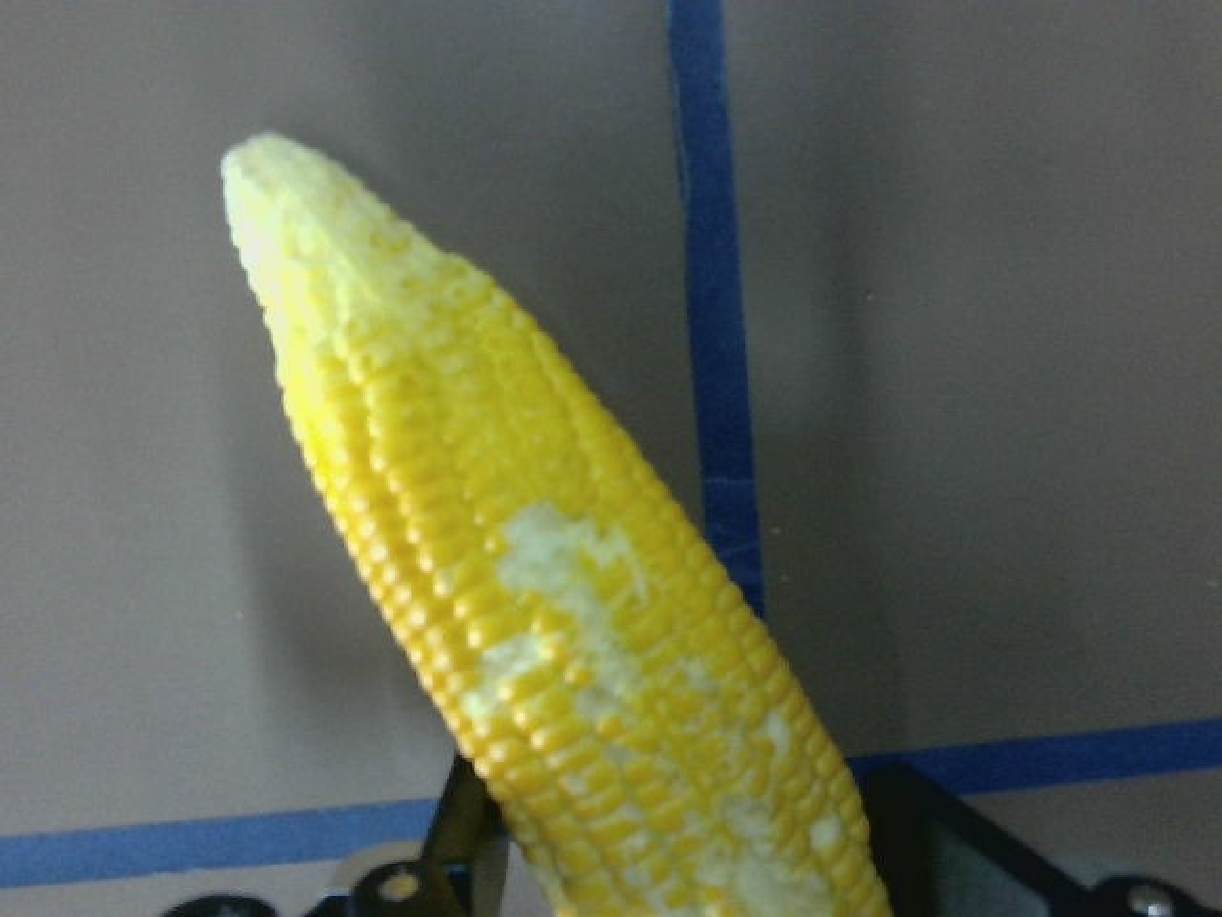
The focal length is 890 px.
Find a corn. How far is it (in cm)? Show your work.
Position in the image: (652, 749)
Edges: (392, 630), (653, 475)
Apparent span = sqrt((653 - 392)^2 + (630 - 475)^2) = 304 px
True span ≈ 4.3 cm
Distance from the camera = focal length * true span / apparent span = 890 * 4.3 / 304 = 12.6 cm
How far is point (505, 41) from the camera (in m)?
0.16
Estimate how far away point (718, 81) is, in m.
0.16
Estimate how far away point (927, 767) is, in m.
0.17
